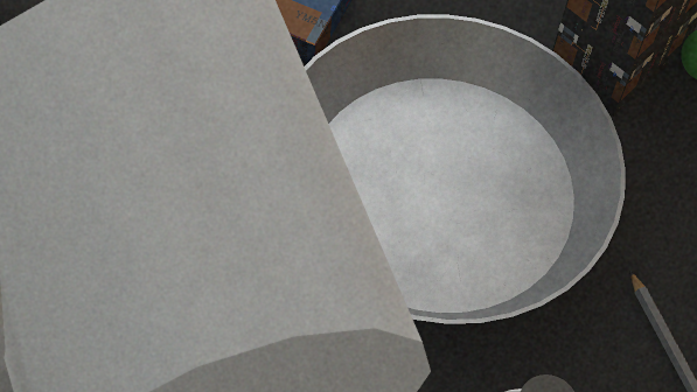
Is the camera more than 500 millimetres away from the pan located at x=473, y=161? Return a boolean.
true
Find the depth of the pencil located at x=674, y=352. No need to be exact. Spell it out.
one thousand two millimetres
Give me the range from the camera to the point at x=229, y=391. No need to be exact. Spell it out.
three hundred twenty-nine millimetres
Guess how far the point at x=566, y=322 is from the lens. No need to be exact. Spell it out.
one thousand nineteen millimetres
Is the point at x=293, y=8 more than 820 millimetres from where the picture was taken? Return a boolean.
true
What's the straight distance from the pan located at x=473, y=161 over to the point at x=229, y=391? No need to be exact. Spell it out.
seven hundred fifty-four millimetres
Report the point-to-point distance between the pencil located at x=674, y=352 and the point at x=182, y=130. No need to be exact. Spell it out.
seven hundred eighteen millimetres
